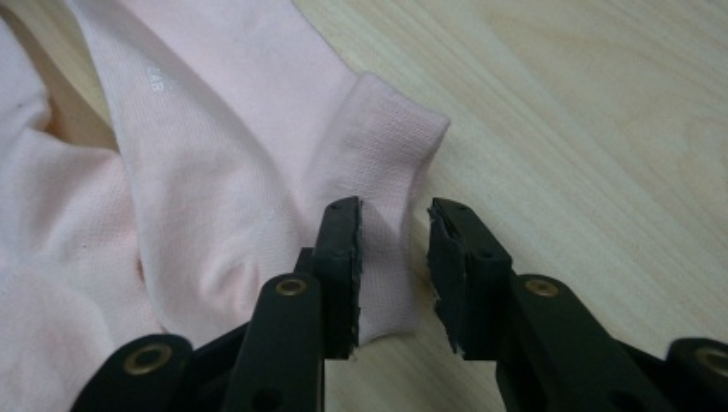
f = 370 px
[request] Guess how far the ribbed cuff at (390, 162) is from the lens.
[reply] approximately 96 mm
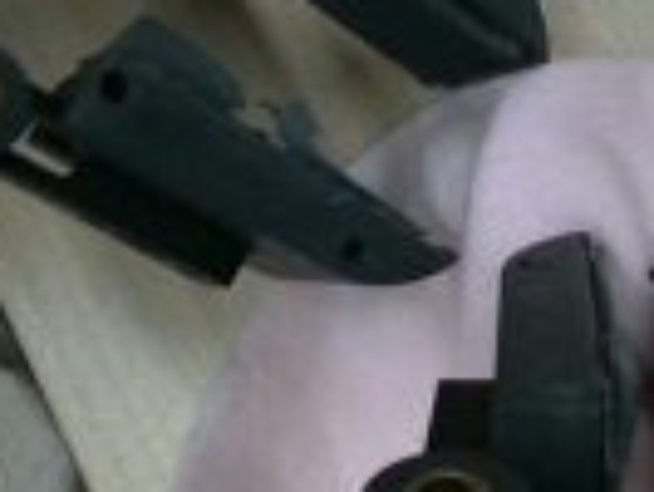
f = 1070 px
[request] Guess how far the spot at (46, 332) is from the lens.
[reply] approximately 147 mm
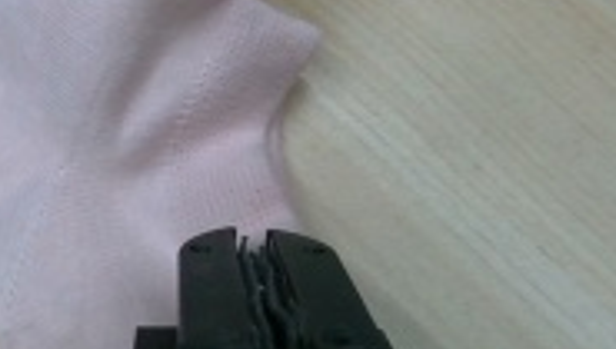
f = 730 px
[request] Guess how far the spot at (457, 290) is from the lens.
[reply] approximately 131 mm
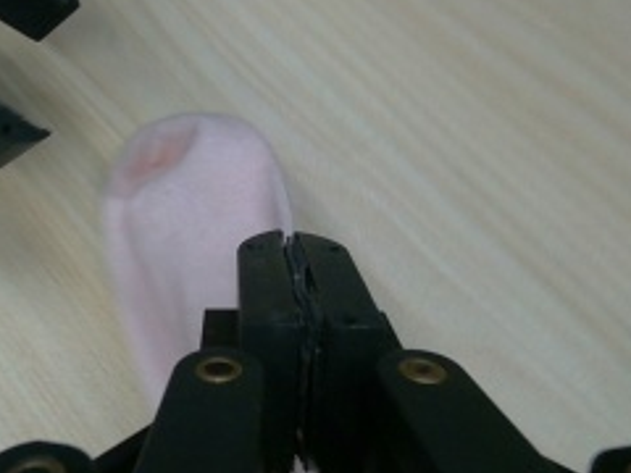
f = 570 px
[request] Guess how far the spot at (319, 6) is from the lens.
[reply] approximately 207 mm
